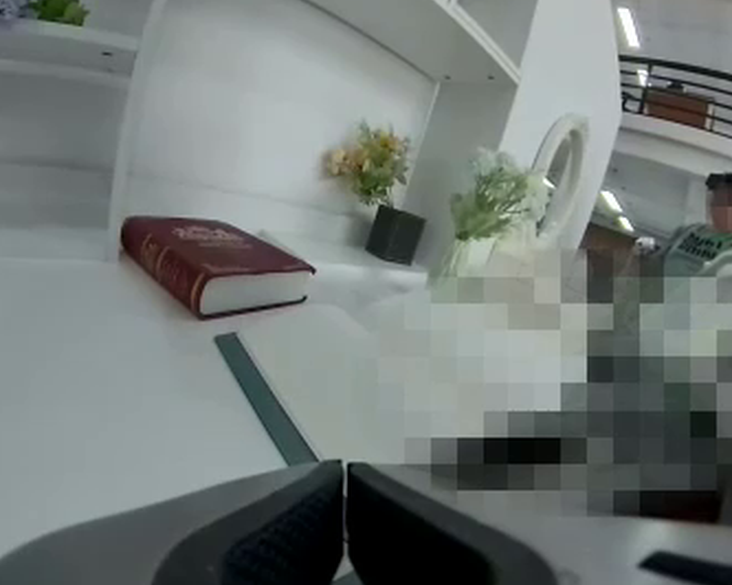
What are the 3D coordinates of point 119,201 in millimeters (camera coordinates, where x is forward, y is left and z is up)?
(322, 285, 109)

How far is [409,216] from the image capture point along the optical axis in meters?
0.764

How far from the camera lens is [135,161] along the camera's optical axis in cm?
49.1

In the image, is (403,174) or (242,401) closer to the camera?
(242,401)

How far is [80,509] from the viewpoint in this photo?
10.5cm

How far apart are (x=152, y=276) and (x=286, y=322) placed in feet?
0.539

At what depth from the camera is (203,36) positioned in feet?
1.538

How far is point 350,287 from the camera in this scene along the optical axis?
1.789 feet

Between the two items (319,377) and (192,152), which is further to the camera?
(192,152)

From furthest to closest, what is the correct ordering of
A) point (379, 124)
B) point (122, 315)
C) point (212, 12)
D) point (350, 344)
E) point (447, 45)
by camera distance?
point (379, 124) > point (447, 45) > point (212, 12) > point (350, 344) > point (122, 315)

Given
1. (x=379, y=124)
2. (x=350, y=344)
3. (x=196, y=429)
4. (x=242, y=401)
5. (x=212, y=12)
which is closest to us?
(x=196, y=429)

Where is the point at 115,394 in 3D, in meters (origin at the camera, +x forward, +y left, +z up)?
(0.177, 0.162, -0.067)

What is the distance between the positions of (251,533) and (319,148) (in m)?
0.758

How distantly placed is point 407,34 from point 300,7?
0.228 metres

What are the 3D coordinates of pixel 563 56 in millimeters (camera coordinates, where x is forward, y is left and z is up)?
(1166, -871, 1022)

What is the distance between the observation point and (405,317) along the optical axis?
480mm

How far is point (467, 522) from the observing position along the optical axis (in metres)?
0.064

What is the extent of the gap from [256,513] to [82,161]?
0.633 meters

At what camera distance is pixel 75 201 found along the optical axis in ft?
1.435

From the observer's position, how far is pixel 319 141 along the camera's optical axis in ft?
2.313

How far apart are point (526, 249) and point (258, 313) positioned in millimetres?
1443

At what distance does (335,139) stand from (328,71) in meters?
0.152
